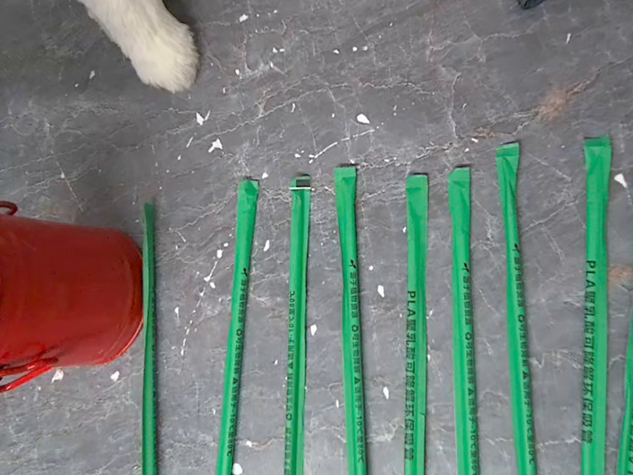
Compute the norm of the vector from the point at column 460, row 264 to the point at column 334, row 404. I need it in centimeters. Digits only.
11.3
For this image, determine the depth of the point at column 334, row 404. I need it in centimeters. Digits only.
34.8
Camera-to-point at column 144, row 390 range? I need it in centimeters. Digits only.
39.9
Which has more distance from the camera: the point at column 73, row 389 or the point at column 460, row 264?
point at column 73, row 389
